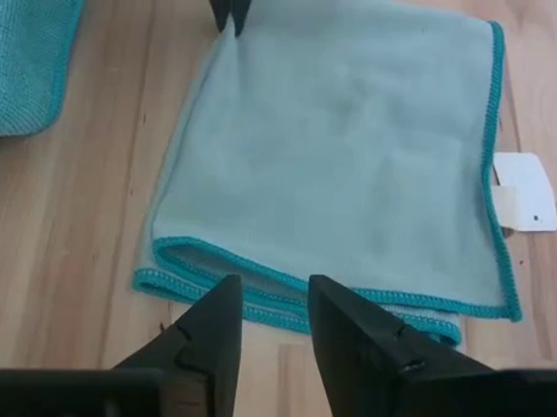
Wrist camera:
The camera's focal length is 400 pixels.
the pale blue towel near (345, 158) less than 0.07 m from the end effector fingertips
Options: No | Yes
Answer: No
